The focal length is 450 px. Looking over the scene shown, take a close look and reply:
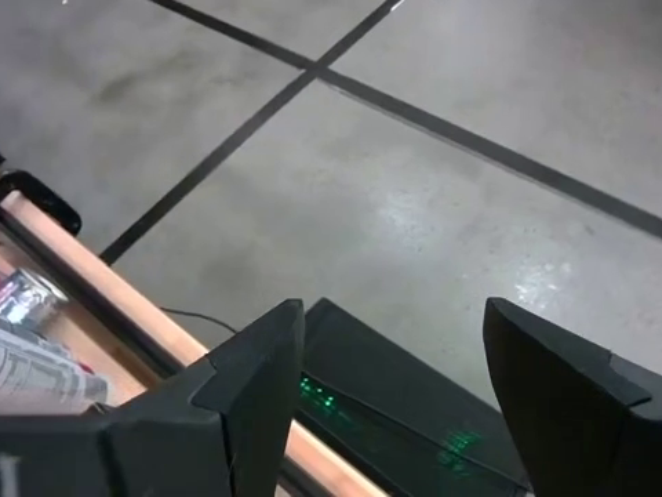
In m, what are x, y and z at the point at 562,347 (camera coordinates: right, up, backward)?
(0.040, -0.017, -0.075)

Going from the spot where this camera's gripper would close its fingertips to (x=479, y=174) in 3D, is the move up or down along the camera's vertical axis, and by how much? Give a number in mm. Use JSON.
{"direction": "up", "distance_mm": 272}

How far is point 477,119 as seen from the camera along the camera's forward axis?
1.632m

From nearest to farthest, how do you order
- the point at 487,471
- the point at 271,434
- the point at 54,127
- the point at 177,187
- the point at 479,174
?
the point at 271,434, the point at 487,471, the point at 479,174, the point at 177,187, the point at 54,127

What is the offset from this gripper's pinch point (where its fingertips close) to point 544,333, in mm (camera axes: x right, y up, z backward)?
(22, 3, 27)

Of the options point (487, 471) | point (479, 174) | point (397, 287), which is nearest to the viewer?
point (487, 471)

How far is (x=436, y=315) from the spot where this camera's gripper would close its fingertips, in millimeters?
1227

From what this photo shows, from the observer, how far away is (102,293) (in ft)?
1.651

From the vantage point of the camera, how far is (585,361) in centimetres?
7.0

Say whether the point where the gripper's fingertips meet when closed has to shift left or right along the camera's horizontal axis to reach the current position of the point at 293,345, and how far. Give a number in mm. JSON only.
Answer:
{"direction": "left", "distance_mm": 25}

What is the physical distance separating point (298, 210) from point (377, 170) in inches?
12.36

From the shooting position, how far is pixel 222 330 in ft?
4.502

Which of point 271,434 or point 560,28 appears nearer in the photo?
point 271,434

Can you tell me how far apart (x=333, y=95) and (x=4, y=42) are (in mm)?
1858

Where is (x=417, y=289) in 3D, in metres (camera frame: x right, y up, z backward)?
(0.261, -0.122, -1.337)

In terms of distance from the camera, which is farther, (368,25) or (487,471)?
(368,25)

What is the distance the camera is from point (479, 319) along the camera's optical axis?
1.258m

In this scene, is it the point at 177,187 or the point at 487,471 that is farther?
the point at 177,187

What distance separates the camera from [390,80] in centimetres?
180.6

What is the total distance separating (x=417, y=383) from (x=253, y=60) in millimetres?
1721

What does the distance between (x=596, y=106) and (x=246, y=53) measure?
1.476m

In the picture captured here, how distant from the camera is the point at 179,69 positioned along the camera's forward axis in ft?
6.743

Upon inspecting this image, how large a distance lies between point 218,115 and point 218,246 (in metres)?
0.637

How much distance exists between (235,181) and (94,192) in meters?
0.557

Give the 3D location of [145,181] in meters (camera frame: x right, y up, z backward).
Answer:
(-0.701, 0.254, -1.741)

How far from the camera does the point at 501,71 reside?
1.737 m

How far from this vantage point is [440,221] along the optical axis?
4.731 ft
